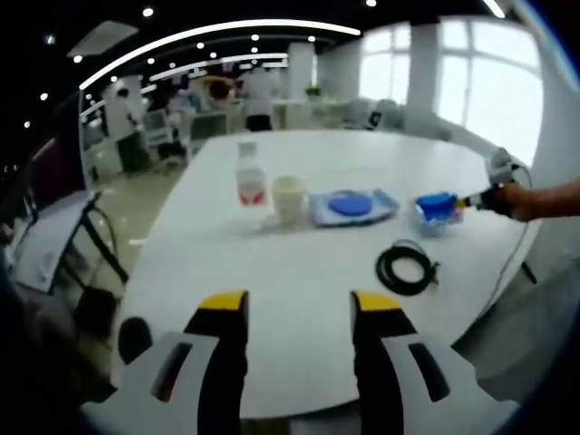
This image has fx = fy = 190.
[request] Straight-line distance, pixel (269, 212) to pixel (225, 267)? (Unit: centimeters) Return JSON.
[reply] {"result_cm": 16.6}
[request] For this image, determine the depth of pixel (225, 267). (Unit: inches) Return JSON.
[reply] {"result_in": 11.8}
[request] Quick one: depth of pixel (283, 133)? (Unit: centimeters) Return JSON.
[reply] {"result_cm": 100.4}
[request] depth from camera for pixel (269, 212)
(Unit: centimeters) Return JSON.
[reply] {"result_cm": 42.4}
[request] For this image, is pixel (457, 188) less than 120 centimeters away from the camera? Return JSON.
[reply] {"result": true}
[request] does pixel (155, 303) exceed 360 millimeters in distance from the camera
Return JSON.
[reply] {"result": false}
